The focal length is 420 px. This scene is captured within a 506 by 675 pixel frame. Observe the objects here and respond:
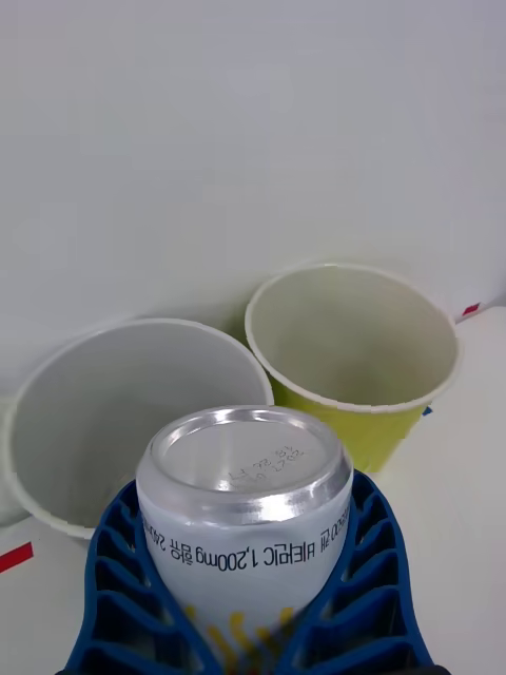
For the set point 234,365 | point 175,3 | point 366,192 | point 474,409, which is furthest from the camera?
point 474,409

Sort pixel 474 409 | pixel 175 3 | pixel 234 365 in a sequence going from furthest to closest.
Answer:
1. pixel 474 409
2. pixel 234 365
3. pixel 175 3

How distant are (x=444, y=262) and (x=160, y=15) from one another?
477 millimetres

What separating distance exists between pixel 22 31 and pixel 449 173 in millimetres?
455

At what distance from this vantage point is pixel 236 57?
314mm

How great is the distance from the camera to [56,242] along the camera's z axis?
0.312 metres

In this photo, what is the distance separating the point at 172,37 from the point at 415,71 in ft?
0.803

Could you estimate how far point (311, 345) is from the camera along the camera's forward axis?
1.742ft

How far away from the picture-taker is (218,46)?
304 mm

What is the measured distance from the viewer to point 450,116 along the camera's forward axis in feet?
1.473

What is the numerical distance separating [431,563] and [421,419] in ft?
0.654

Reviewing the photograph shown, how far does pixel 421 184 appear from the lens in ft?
1.591

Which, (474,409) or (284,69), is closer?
(284,69)

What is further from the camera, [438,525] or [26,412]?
[438,525]

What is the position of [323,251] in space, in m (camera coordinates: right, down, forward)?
(0.081, -0.099, 0.467)

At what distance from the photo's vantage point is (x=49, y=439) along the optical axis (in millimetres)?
361

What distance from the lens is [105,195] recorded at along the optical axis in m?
0.312

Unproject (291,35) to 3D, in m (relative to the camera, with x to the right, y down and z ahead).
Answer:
(0.032, -0.241, 0.326)

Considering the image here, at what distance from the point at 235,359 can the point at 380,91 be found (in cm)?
28.7

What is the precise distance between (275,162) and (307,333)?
21.5 centimetres

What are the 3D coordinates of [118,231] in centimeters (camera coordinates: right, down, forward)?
(-10.7, -8.7, 33.3)

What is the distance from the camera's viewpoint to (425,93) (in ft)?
1.362

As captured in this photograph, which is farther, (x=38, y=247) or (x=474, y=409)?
(x=474, y=409)
